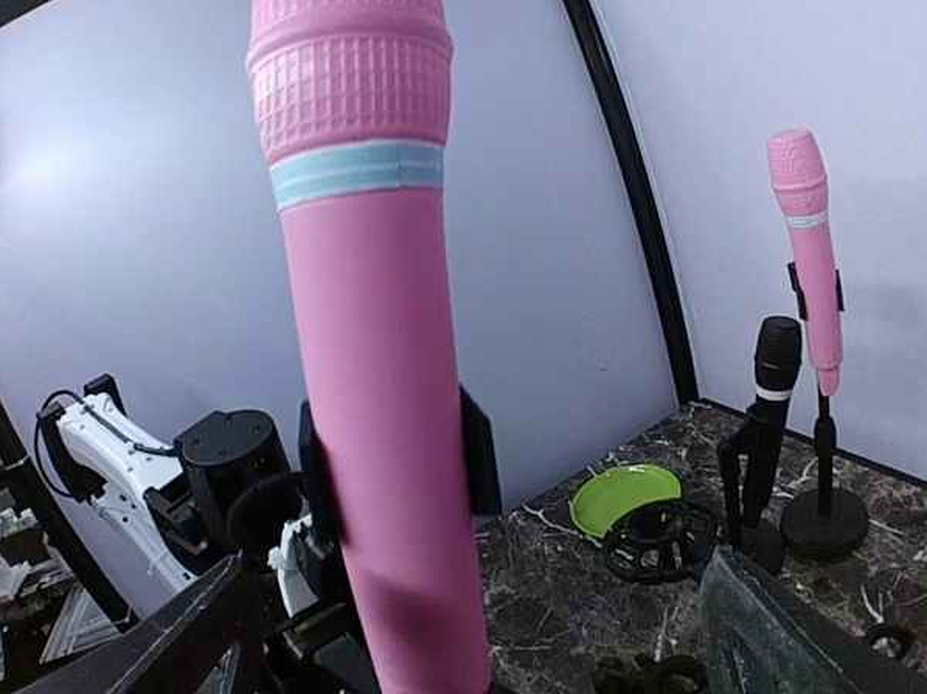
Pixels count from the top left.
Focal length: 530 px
1. Hey, is the smaller pink microphone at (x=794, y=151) within 83 cm of your fingertips right now? True or false?
true
